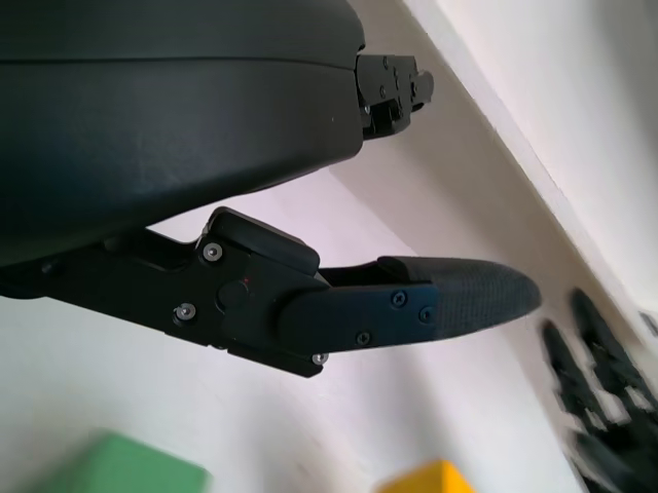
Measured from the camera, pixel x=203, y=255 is 3.1 inches away.
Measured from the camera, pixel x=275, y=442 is 9.3 inches away.
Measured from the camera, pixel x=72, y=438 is 6.6 inches away.
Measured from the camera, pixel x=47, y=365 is 6.9 inches away.
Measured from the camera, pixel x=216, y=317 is 3.2 inches away.
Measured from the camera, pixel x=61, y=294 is 2.8 inches away.
